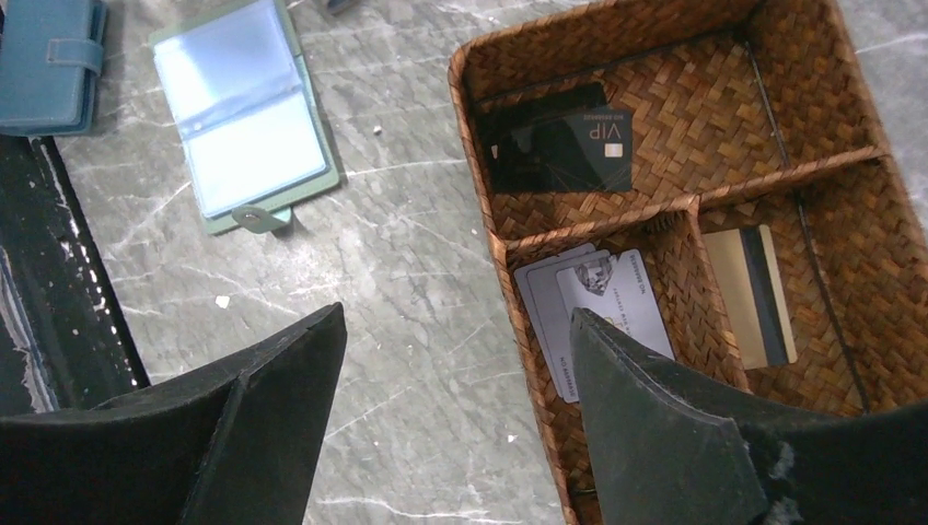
If we only count the gripper's forward direction, how far is the pale whitish credit card at <604, 284> from the fingertips? Give it in m. No need to be exact. 0.10m
left shift needed to align gripper with the woven basket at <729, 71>? Return a boolean. False
remaining TCP advance to the sage-green square bifold card holder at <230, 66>? Give it in m. No need to be exact. 0.24m
quick check: the pale whitish credit card at <604, 284> left or right of the tool tip Right
How long is a straight line from the fingertips to the leather wallet at <53, 27>? Give it in m. No need to be exact. 0.40m
